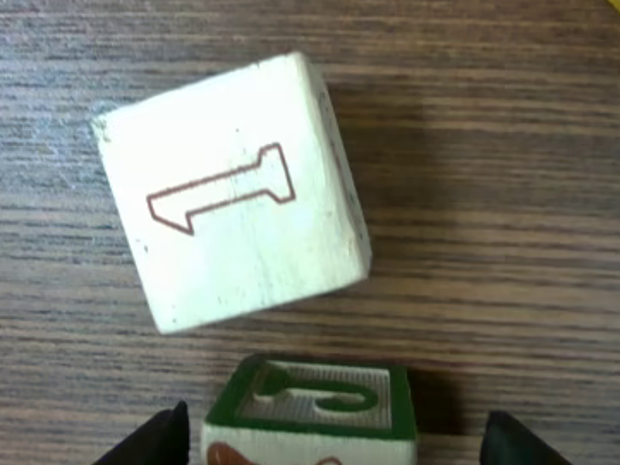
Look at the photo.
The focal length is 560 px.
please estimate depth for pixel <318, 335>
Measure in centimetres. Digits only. 10.4
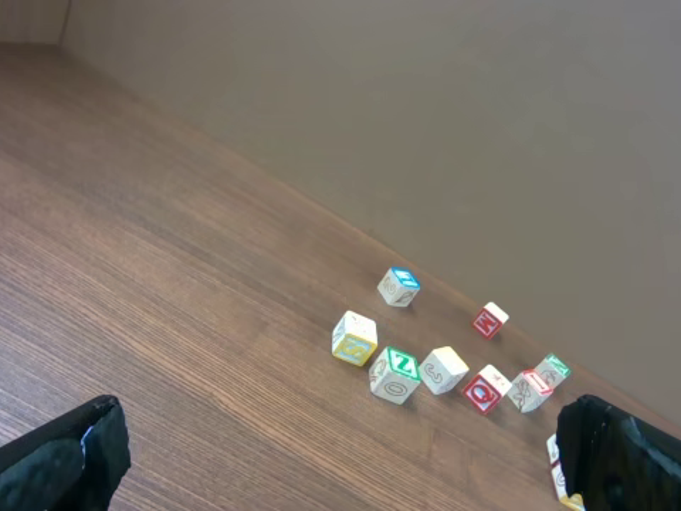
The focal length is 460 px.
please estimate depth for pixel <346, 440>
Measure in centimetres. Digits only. 32.6
